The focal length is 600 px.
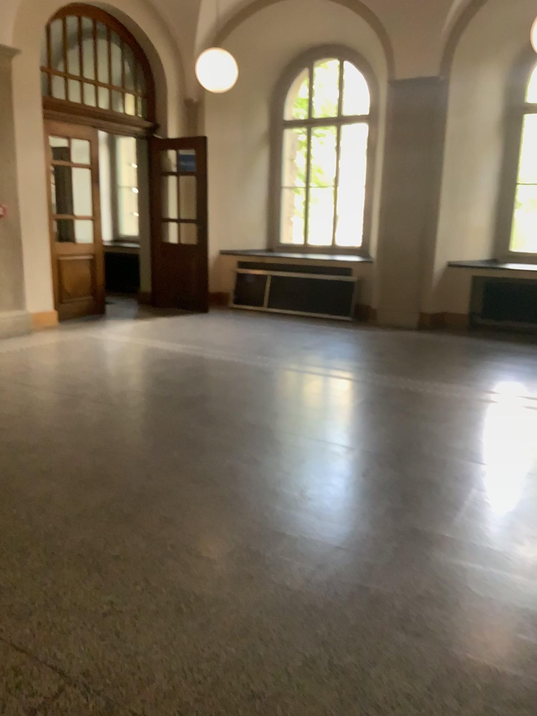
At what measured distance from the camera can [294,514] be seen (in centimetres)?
304

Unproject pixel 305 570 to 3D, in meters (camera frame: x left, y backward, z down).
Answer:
(-0.16, -2.56, 0.94)

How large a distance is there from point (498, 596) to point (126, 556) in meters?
1.56

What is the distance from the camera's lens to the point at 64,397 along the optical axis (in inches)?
188

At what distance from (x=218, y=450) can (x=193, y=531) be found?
3.27ft

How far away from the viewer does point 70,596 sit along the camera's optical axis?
235 centimetres

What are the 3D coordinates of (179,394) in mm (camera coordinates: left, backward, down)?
(715, -4863, 358)

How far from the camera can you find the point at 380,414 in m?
4.62

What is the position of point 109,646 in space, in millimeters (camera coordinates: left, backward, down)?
(549, -2084, 1026)

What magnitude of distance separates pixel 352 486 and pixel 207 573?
1128 mm

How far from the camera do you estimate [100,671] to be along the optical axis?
1.97 m

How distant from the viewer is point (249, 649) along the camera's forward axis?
2.09 m

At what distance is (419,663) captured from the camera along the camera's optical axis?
2041 millimetres

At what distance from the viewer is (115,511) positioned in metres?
3.01

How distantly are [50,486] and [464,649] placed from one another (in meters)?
2.24

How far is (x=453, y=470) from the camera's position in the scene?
3611mm

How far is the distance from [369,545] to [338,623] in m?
0.59
